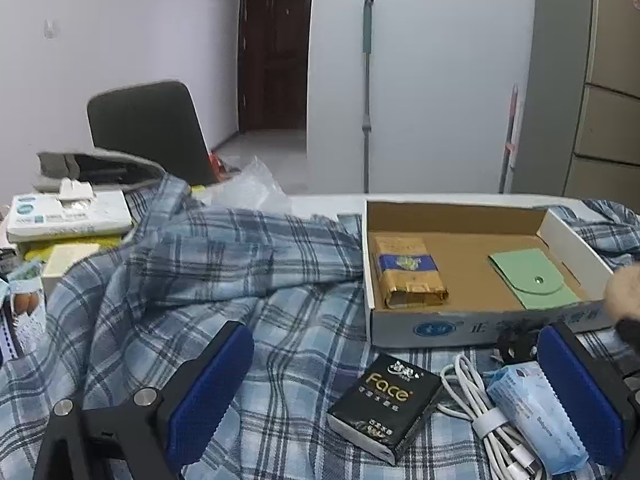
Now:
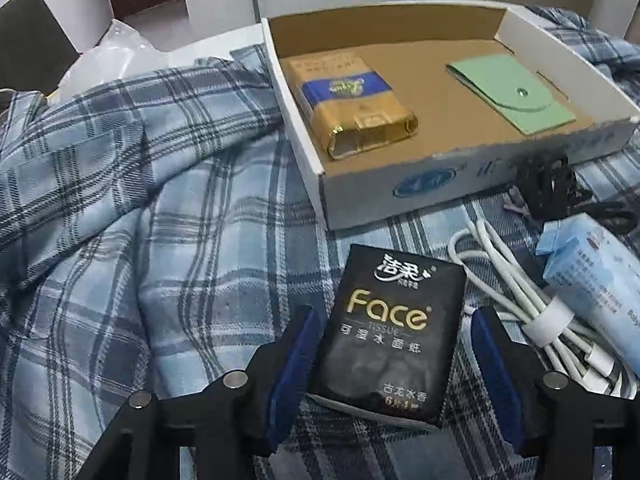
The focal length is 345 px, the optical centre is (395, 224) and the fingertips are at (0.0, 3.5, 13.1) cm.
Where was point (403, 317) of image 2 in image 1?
[394, 392]
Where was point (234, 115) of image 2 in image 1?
[332, 262]
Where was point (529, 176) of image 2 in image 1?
[506, 336]
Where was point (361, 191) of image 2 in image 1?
[394, 325]
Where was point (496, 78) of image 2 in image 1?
[522, 268]
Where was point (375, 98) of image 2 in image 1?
[424, 274]
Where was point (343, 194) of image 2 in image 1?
[383, 324]
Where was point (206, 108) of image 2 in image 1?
[315, 253]
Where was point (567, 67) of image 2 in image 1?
[582, 260]
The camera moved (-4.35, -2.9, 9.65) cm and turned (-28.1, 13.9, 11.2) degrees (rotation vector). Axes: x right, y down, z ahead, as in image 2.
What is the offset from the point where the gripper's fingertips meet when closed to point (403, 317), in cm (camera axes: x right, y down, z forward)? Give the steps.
Same point in image 1: (394, 392)
Lens distortion: too large to triangulate
Depth by eye ~ 12.0 cm
Right of the camera = (x - centre x) * depth / focal length = (403 - 395) * 12.0 / 345 = 0.3 cm
Down from the camera = (y - centre y) * depth / focal length = (317 - 224) * 12.0 / 345 = 3.2 cm
From the fingertips = (right, down, depth) - fingertips = (0.3, 3.2, 12.0) - (0.0, 3.5, 13.1) = (0.3, -0.3, -1.1) cm
Between the fingers? yes
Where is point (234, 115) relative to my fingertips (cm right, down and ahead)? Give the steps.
Same point in image 1: (332, 262)
Lens distortion: too large to triangulate
Depth by eye ~ 19.1 cm
Right of the camera ~ -10.0 cm
Down from the camera ~ -6.8 cm
From the fingertips = (right, down, depth) - fingertips = (-10.0, -6.8, 19.1) - (0.0, 3.5, 13.1) = (-10.0, -10.3, 6.0) cm
Between the fingers? no
